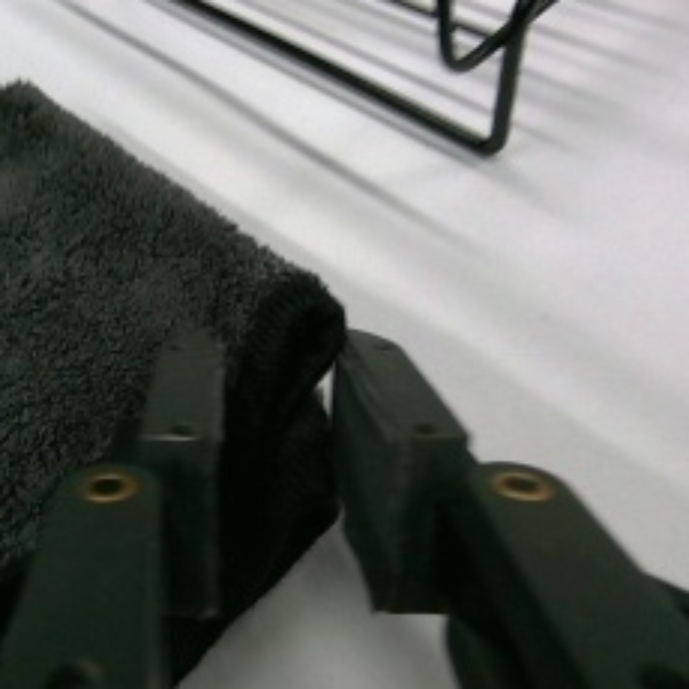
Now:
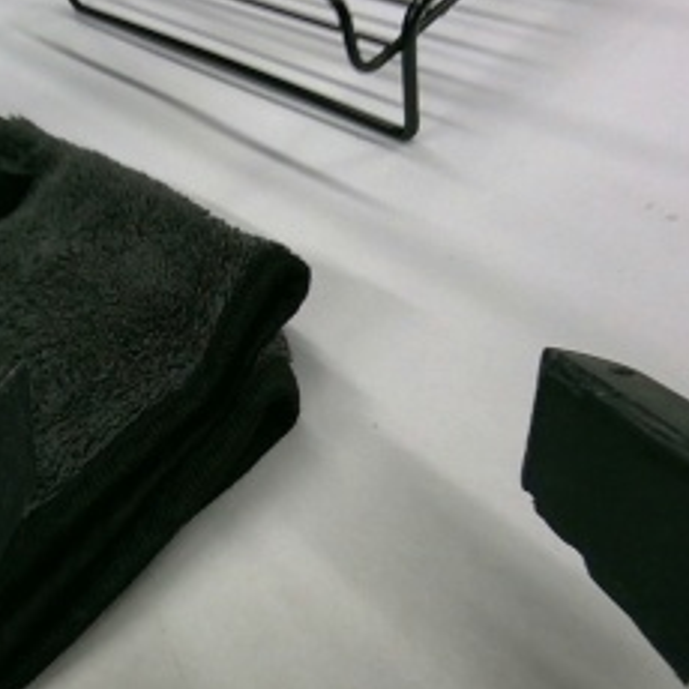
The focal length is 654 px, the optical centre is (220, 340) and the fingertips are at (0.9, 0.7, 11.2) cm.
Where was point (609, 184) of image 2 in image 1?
out of view
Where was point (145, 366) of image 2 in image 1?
[149, 446]
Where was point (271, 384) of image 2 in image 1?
[299, 491]
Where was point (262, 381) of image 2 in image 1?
[288, 487]
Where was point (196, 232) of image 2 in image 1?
[212, 257]
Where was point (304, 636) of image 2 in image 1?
out of view
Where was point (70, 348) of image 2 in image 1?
[58, 411]
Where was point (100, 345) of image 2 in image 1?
[96, 411]
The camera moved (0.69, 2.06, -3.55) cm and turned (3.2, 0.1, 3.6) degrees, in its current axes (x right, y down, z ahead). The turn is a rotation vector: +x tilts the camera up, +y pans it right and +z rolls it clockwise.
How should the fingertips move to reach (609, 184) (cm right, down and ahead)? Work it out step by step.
Same point in image 1: out of view, so can't triangulate
Estimated depth ≈ 17.4 cm
Right of the camera ≈ 10.5 cm
Down from the camera ≈ -4.2 cm
Offset = (right, down, depth) − fingertips = (10.5, -4.2, 17.4) − (0.9, 0.7, 11.2) = (9.6, -4.9, 6.2) cm
Between the fingers? no
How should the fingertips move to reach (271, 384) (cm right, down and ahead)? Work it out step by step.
Same point in image 1: (299, 491)
Lens distortion: small
Without the rotation = (299, 491) rotated by (-3.2, -0.1, -3.6) degrees = (310, 525)
Parallax in y = 525 − 384 = 141 px
Pixels from centre = 525 − 340 = 185 px
Depth = (focal length × move down − pixels from centre × move ahead) ÷ parallax = (654 × 2.06 − 185 × (-3.55)) ÷ 141 = (1347.24 − (-656.75)) ÷ 141 = 2003.99 ÷ 141 = 14.2 cm
Right of the camera = (x − centre x) × depth ÷ focal length = (271 − 220) × 14.2 ÷ 654 = 1.1 cm
Down from the camera = (y − centre y) × depth ÷ focal length = (384 − 340) × 14.2 ÷ 654 = 1.0 cm
Offset = (right, down, depth) − fingertips = (1.1, 1.0, 14.2) − (0.9, 0.7, 11.2) = (0.2, 0.3, 3.0) cm
Between the fingers? no
